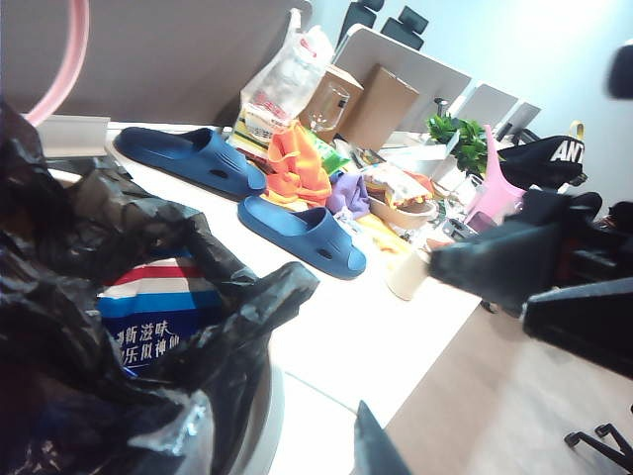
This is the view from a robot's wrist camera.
Q: How far from the camera would you say pixel column 376, row 237 is? Tell me briefly.
A: The camera is 1035 millimetres from pixel column 376, row 237.
Q: Work out how far pixel column 611, row 432 is from the camera's viewpoint. Tell me briefly.
A: Estimated at 2424 millimetres.
Q: Could you tell me how far apart pixel column 611, row 432 and pixel column 239, row 136 really are? Tell me briefly.
A: Around 2599 millimetres, point to point.
Q: What distance separates pixel column 466, row 407 from the camera? Tell me briefly.
A: 2072 millimetres, roughly.
Q: Which of pixel column 528, row 119 or pixel column 285, row 85 is the shorter distance from the camera? Tell me briefly.
A: It looks like pixel column 285, row 85 is nearer.
